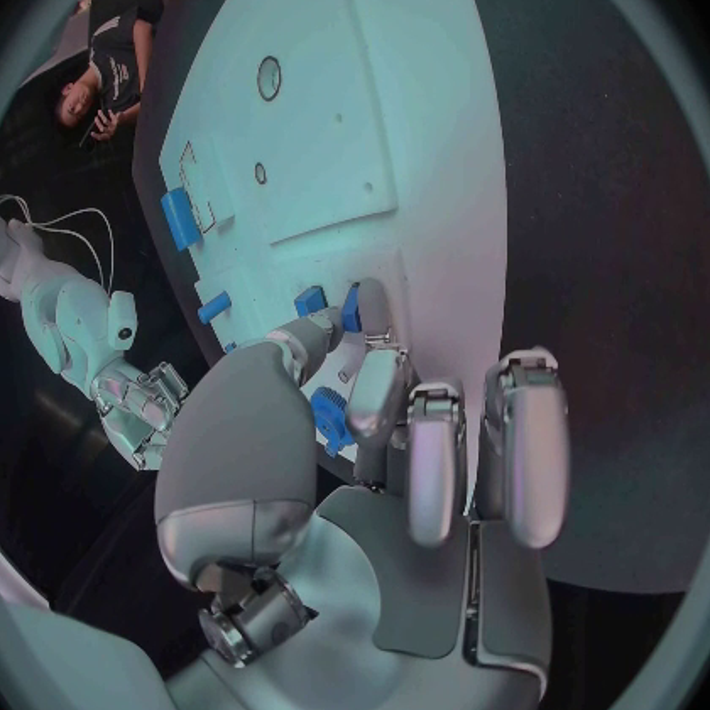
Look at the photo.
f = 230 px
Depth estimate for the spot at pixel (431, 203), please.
Approx. 0.099 m

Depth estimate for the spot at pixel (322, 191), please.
Approx. 0.119 m

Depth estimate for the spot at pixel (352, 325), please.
Approx. 0.132 m

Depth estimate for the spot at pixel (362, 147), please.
Approx. 0.097 m

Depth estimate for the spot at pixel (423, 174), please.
Approx. 0.095 m

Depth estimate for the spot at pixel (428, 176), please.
Approx. 0.094 m

